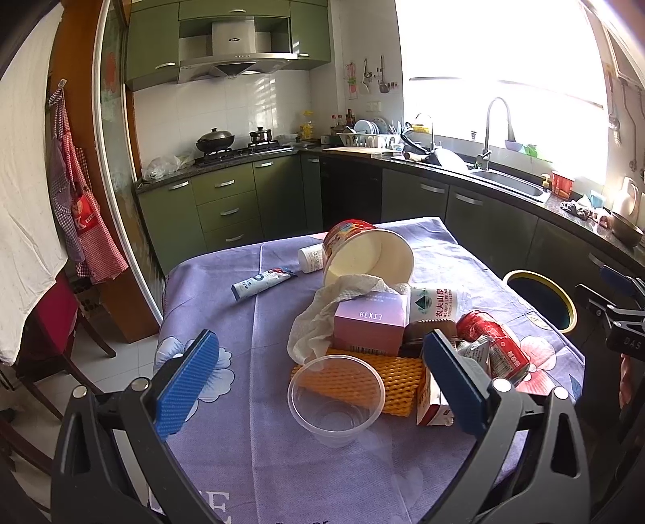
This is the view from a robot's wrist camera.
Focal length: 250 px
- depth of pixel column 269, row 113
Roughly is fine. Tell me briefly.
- About 7 feet from the camera.
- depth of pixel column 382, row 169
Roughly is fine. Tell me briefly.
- About 4 feet from the camera.
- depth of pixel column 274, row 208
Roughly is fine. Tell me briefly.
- About 6 feet from the camera.
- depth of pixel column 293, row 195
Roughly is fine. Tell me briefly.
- About 6 feet from the camera.
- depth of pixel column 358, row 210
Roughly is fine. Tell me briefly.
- About 5 feet from the camera.
